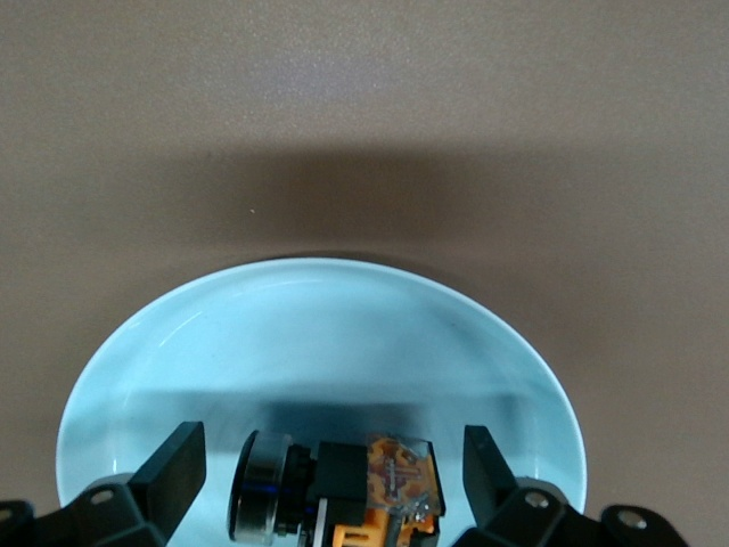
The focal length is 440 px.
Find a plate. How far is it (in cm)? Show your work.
Pixel: (308, 348)
Endpoints: (67, 403), (567, 401)
Span in the image = √((567 − 67)² + (403 − 401)²) = 500 px
Real span ≈ 16.1 cm
Depth = focal length × real span / span in the image = 440 × 16.1 / 500 = 14.2 cm
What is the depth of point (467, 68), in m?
0.131
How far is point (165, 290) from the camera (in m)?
0.152
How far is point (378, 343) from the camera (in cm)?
15.3
